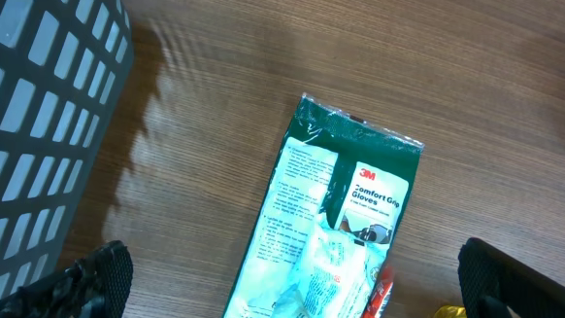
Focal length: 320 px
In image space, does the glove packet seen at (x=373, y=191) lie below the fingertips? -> No
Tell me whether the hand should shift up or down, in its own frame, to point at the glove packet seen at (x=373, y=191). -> Down
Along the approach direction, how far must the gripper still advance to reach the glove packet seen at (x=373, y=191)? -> 182 mm
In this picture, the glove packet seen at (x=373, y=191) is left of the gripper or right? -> Right
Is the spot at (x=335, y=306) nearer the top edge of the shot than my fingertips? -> No
